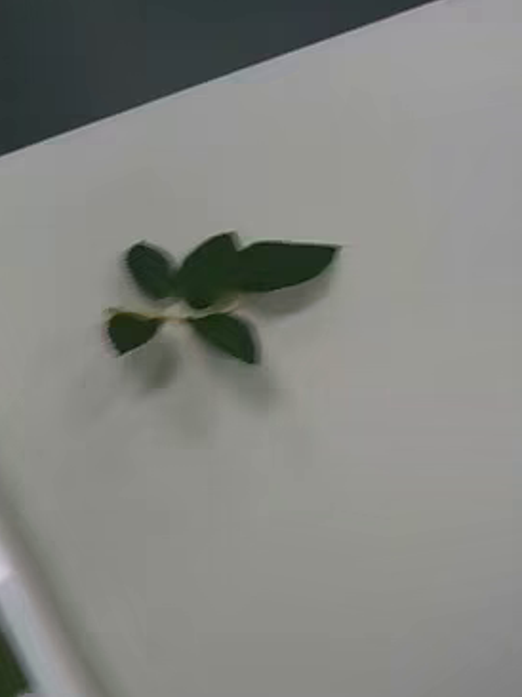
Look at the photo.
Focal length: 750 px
Depth of point (134, 79) from the viewer? Write numbers in words.
one thousand six hundred fifty millimetres

What is the distance between the camera and point (244, 503)? Write numbers in words.
three hundred sixty-two millimetres

Find the difference in distance from the camera, point (67, 10) versus point (509, 490). Write numbers in words.
one thousand three hundred forty-seven millimetres

